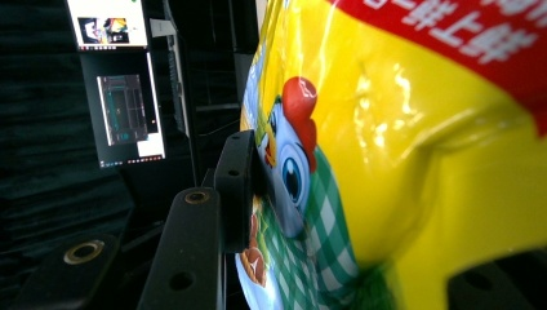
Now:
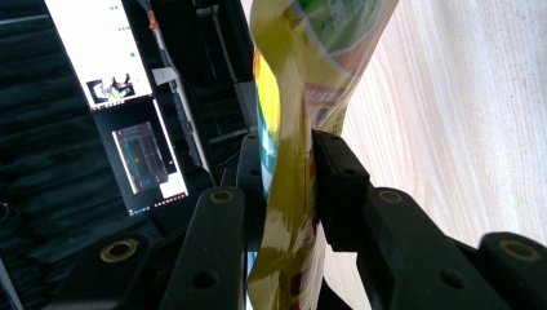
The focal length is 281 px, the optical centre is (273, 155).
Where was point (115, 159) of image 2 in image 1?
[95, 106]
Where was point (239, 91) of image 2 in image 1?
[238, 63]
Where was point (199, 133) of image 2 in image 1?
[186, 99]
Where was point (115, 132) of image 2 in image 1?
[100, 78]
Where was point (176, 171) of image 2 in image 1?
[157, 131]
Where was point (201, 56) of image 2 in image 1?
[204, 16]
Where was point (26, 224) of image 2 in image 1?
out of view
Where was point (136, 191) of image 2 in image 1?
[111, 143]
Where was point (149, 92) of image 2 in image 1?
[143, 43]
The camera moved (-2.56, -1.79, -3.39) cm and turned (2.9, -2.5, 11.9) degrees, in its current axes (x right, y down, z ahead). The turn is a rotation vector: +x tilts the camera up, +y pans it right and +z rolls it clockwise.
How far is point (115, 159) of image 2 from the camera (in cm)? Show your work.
Match in image 1: (95, 106)
Lens distortion: small
Without the rotation = (95, 106) rotated by (-2.9, 2.5, -11.9) degrees = (108, 157)
Shift in x = 108 − 115 = -7 px, too small to triangulate
Depth by eye ≈ 174.5 cm
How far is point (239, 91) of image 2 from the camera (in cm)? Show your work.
Match in image 1: (238, 63)
Lens distortion: small
Without the rotation = (238, 63) rotated by (-2.9, 2.5, -11.9) degrees = (234, 87)
Shift in x = 234 − 239 = -5 px, too small to triangulate
Depth by eye ≈ 183.2 cm
